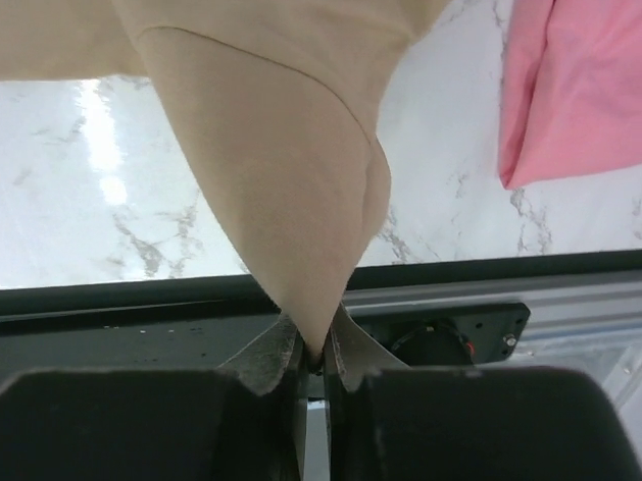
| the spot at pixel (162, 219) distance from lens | 10 inches |
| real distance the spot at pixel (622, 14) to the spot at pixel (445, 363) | 9 inches |
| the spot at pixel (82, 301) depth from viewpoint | 11 inches |
